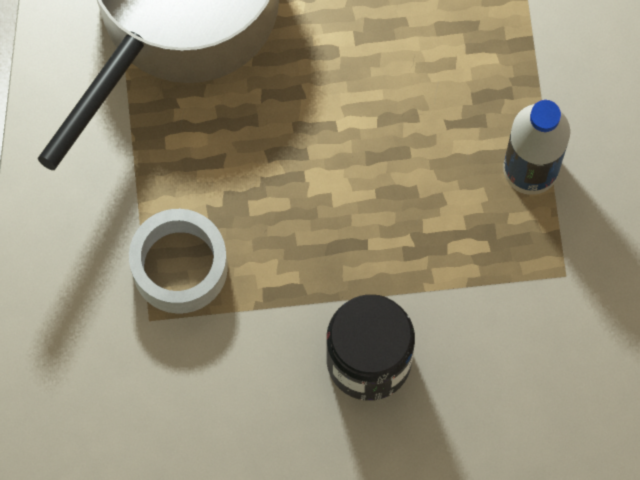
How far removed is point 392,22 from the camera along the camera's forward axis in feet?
9.057

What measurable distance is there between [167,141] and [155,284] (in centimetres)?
17.6

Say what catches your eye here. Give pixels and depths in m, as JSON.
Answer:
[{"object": "jar", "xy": [369, 347], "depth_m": 2.544}]

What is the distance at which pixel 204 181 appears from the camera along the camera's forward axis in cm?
271.5

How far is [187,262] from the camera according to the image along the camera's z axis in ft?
8.830

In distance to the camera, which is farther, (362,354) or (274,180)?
(274,180)

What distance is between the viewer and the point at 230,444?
2.641 metres

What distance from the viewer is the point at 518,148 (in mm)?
2588

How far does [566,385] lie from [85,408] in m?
0.501

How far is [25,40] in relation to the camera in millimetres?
2757

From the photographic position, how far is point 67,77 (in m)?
2.746

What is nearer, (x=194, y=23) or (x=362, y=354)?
(x=362, y=354)

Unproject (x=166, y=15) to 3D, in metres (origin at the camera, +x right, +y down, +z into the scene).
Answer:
(-0.166, -0.243, 2.759)

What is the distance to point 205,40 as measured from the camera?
2.751 meters

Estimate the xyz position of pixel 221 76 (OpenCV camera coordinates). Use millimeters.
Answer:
(-106, -176, 2743)

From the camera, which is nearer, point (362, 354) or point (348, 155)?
point (362, 354)

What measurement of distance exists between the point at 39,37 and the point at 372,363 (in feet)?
1.770

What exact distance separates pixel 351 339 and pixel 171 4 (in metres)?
0.458
